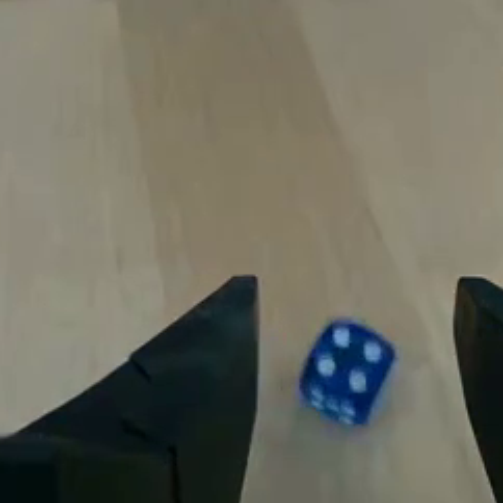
distance from camera to the small blue die: 123 millimetres
the small blue die width estimate: 14 millimetres
